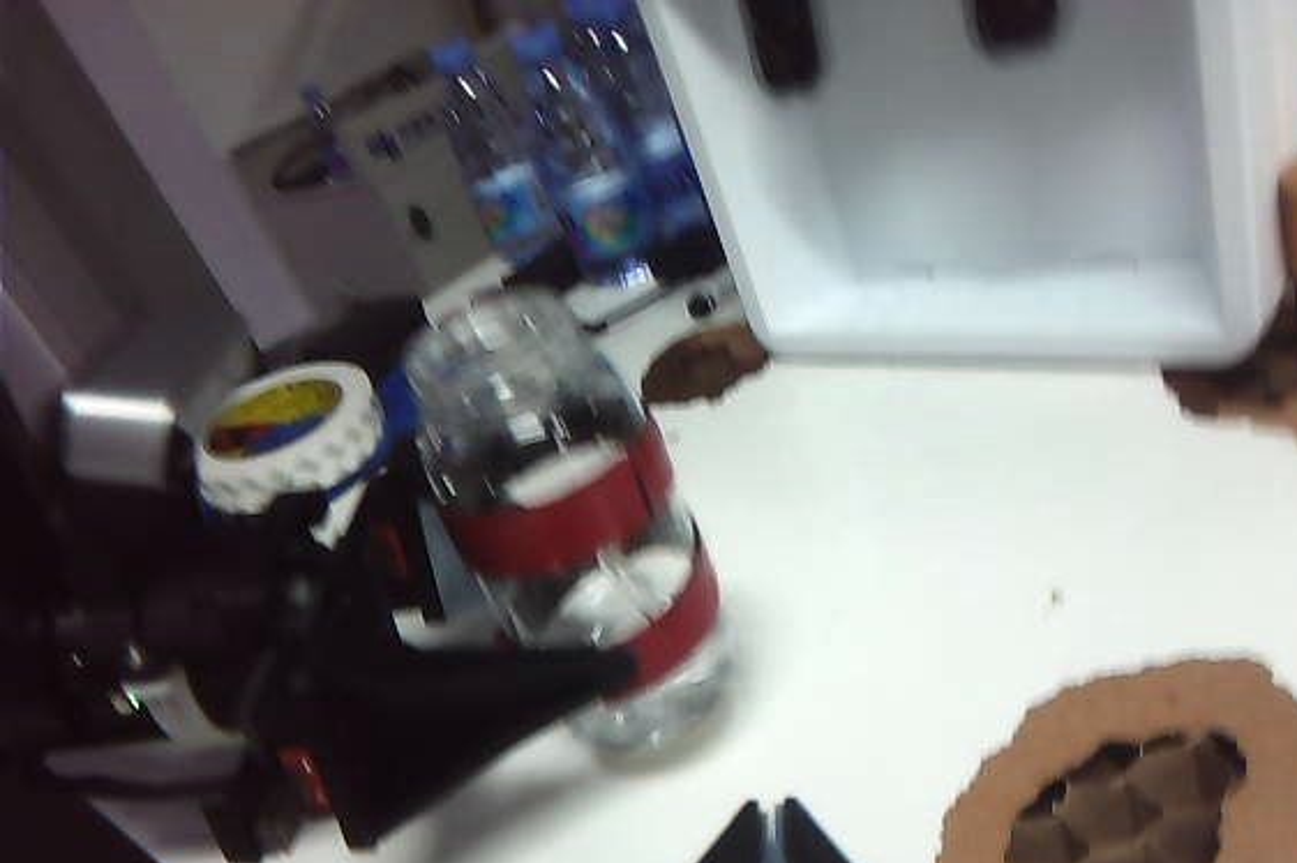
Suppose the frame were flipped horizontally; would the tape roll then be leftward of the bottle at column 541, row 451? No.
From the camera's viewpoint, on which side of the bottle at column 541, row 451 is the tape roll located: left or right? Left.
Adding atmospheric haze in post, where far objects fade toward gray, which of the tape roll or the bottle at column 541, row 451 would keep more of its original color? The bottle.
Of the bottle at column 541, row 451 and the tape roll, is the tape roll the one that isn't nearer the camera? Yes.
